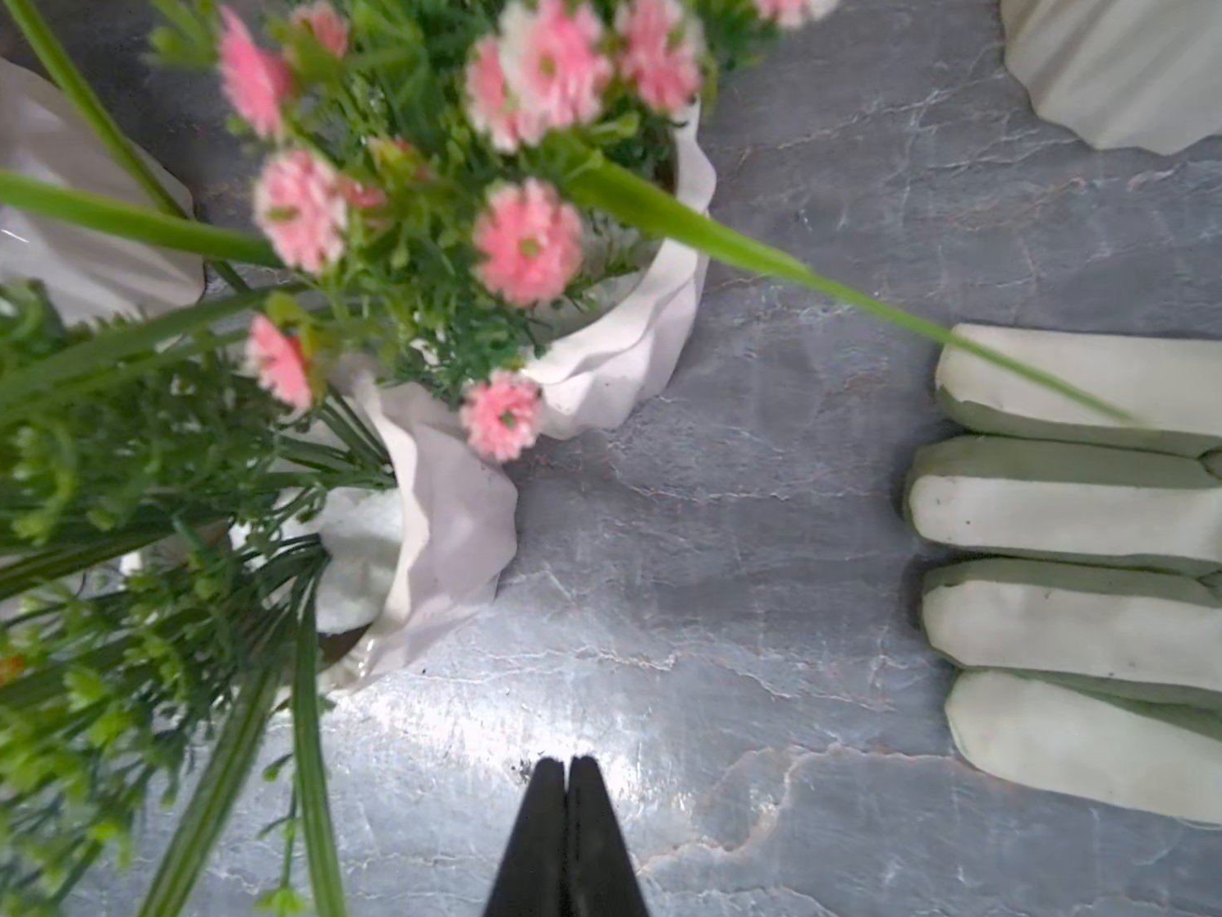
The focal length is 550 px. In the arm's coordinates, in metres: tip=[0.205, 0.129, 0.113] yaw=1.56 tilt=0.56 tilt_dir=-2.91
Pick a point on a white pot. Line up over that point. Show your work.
White pot: pixel (607, 367)
Spot straight below the gripper: (606, 656)
Error right in the picture ~ 0.006 m
Error up in the picture ~ 0.078 m
Picture right, in the arm's axes = (cos(yaw), sin(yaw)) = (cos(1.56), sin(1.56)) = (0.011, 1.000)
Picture up, in the arm's axes = (-sin(yaw), cos(yaw)) = (-1.000, 0.011)
Move = error right * picture right + error up * picture up = 0.006 * (0.011, 1.000) + 0.078 * (-1.000, 0.011) = (-0.078, 0.007) m
Target = tip + move = (0.205, 0.129) + (-0.078, 0.007) = (0.127, 0.136) m
Length of the move = sqrt((-0.078)**2 + 0.007**2) = 0.078 m
Lined up already (within 0.02 m)? 0.078 >= 0.02, so no
